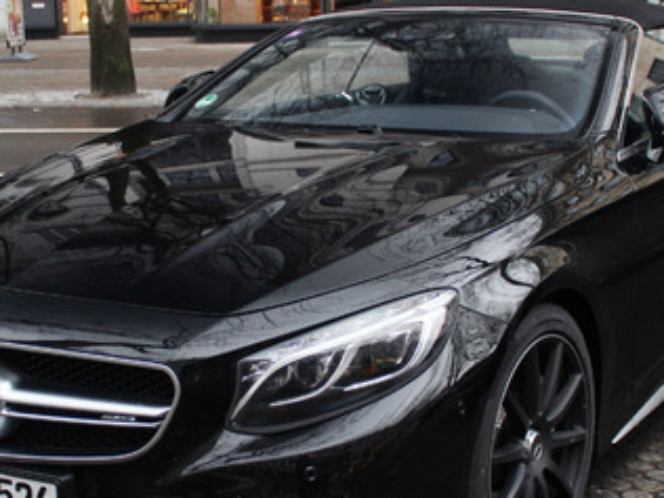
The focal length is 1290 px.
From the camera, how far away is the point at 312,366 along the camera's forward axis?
9.54 feet

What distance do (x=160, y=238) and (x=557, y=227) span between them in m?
1.09

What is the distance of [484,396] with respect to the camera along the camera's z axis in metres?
3.10

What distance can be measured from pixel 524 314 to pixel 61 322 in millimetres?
1164

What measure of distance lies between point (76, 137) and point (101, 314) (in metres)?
11.0

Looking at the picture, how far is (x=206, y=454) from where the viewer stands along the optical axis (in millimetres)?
2844

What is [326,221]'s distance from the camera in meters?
3.46

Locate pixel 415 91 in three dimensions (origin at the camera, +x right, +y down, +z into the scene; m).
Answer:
(0.30, -0.57, 4.65)

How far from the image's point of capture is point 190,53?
25.3 meters

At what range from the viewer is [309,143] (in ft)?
14.1

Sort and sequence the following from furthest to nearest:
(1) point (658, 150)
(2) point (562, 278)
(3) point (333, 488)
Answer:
(1) point (658, 150)
(2) point (562, 278)
(3) point (333, 488)

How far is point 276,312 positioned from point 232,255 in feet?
1.07

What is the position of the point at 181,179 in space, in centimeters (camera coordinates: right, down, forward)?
(-46, -21, 394)

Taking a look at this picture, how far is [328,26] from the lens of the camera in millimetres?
5172

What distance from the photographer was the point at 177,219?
11.6 feet

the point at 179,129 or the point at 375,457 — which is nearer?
the point at 375,457

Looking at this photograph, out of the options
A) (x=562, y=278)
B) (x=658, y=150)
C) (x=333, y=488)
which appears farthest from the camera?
(x=658, y=150)

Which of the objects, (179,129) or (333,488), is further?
(179,129)

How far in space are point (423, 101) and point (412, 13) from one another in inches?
23.1

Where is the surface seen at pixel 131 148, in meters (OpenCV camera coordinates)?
(-0.70, -0.35, 4.49)

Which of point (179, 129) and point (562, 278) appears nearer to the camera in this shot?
point (562, 278)

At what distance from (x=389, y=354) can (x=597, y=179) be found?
4.21 feet

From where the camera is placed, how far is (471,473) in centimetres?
309
